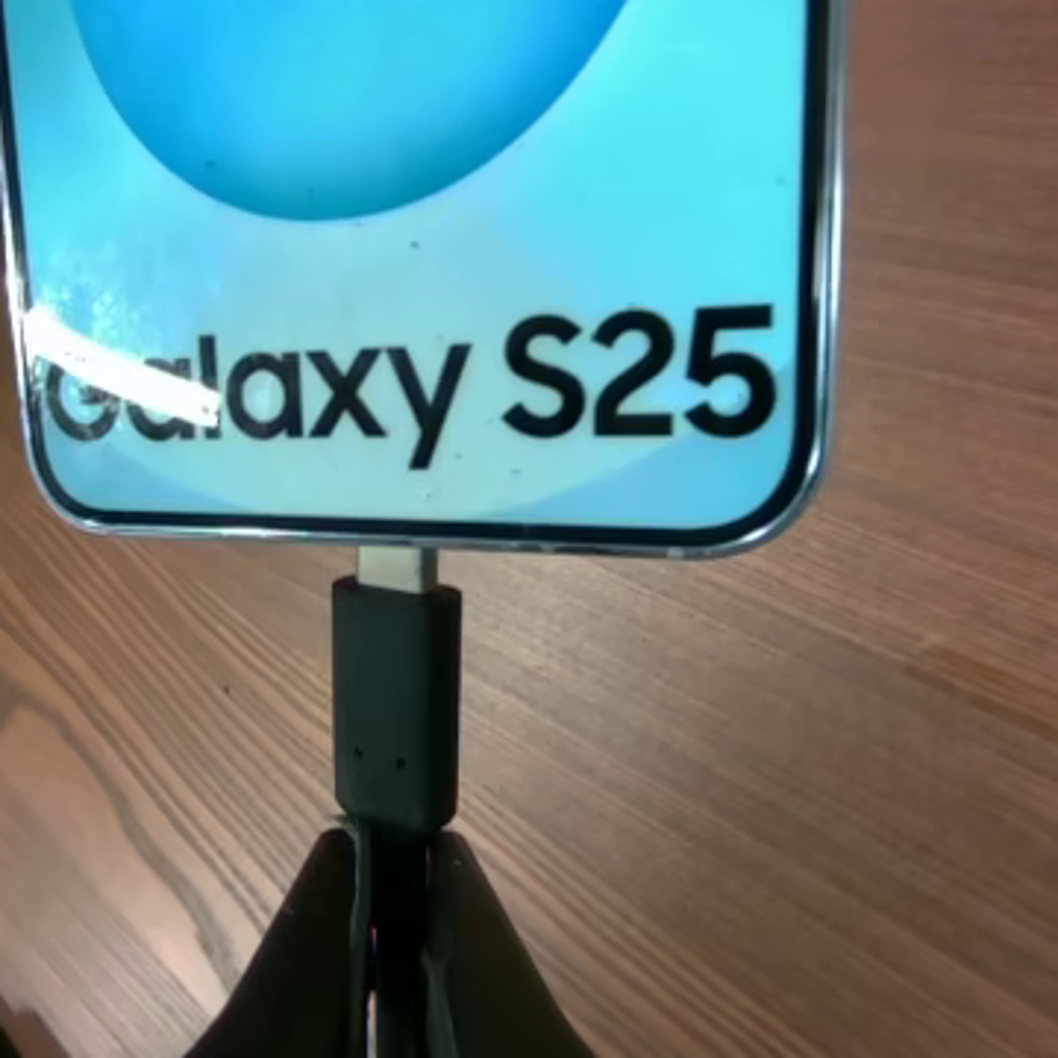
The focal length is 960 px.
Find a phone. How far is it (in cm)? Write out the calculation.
Pixel: (421, 236)
Edge pixels: (10, 277), (836, 277)
Span in pixels = 836 − 10 = 826 px
True span ≈ 6.9 cm
Distance = focal length × true span / span in pixels = 960 × 6.9 / 826 = 8.0 cm
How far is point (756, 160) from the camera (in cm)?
6.5
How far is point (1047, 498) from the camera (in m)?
0.33
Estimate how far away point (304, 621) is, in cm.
46.6
